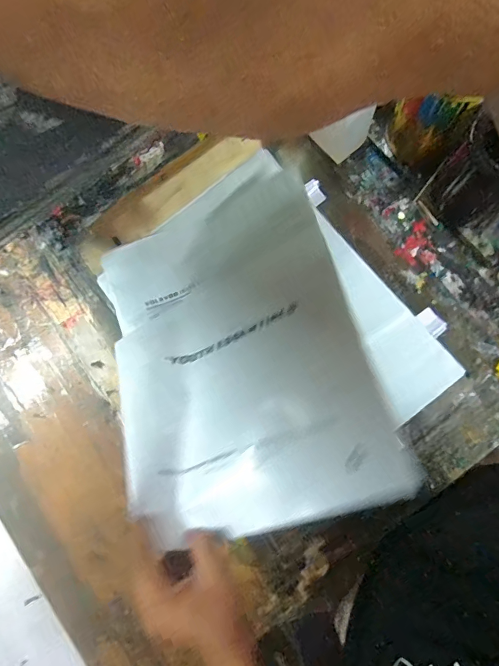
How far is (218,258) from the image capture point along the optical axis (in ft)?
2.038

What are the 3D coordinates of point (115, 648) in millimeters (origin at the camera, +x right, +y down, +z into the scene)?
(-190, 447, 580)

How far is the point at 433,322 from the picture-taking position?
1.990ft

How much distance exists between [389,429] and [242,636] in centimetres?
23.8

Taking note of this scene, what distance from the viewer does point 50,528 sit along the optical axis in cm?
61.2

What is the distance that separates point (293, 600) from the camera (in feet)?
1.850

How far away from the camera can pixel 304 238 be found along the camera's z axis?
21.84 inches

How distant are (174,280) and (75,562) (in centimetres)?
44.3

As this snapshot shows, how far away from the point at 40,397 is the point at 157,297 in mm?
241

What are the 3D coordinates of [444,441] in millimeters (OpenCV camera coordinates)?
(278, 154, 581)

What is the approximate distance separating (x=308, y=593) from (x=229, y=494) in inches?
9.57

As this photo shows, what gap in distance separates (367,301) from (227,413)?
28.0cm

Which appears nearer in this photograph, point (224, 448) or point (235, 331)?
point (224, 448)

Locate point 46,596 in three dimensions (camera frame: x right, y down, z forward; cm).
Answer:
(-30.0, 38.9, 60.4)

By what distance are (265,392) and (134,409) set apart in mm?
173

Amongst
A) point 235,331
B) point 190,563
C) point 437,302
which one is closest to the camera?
point 190,563

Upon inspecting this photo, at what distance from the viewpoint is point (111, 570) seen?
1.939 ft

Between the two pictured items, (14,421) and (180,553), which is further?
(14,421)

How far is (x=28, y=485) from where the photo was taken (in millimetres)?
623

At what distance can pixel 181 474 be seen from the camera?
467 mm

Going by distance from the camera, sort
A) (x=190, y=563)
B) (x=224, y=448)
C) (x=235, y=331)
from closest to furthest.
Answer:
(x=190, y=563) < (x=224, y=448) < (x=235, y=331)

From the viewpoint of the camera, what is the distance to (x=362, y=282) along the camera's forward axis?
621 millimetres
